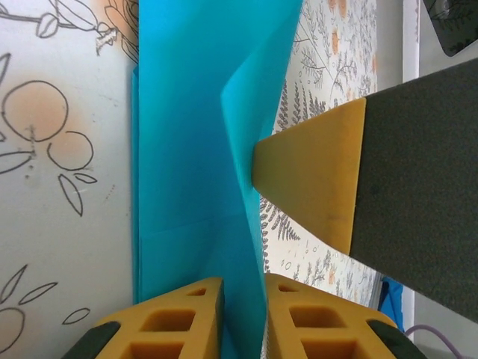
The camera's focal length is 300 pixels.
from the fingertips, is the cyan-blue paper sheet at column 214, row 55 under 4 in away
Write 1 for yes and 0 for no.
1
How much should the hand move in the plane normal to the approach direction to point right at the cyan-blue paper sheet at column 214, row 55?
0.3 in left, then 2.6 in up
